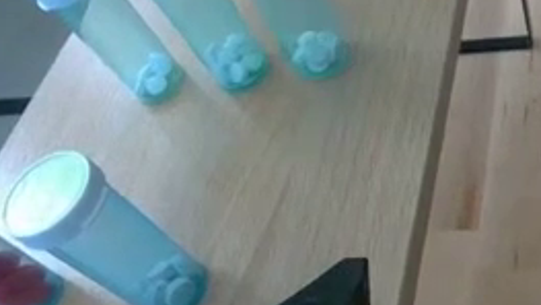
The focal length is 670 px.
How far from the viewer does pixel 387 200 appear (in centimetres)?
20.9

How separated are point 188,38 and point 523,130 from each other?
209 mm

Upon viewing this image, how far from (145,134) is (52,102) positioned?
0.063 metres

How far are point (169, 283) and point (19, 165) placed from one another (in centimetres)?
11.9

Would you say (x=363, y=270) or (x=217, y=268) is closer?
(x=363, y=270)

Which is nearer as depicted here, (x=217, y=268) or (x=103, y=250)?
(x=103, y=250)

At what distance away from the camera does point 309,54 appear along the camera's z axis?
0.826 feet

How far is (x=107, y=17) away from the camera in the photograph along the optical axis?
0.266 meters

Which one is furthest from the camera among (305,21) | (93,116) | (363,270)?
(93,116)

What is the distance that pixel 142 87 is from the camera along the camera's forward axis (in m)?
0.288

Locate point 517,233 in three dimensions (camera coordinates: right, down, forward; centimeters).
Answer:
(13.0, 4.3, 33.6)

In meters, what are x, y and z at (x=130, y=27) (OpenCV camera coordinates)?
(-0.051, -0.047, 0.274)

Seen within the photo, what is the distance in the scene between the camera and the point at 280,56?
0.273 m

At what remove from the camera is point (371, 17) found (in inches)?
10.42

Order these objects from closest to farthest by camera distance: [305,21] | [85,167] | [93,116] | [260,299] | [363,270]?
[363,270], [85,167], [260,299], [305,21], [93,116]

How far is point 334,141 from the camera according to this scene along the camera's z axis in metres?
0.234

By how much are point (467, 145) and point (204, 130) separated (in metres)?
0.183

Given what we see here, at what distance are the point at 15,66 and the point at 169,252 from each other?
2.318 meters

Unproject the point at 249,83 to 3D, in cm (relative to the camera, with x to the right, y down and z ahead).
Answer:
(-0.6, -2.7, 26.9)

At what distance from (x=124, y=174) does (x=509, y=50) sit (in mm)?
262

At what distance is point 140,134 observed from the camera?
28.0 centimetres

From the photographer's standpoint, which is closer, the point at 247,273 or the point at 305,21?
the point at 247,273

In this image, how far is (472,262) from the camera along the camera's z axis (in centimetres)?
33.9
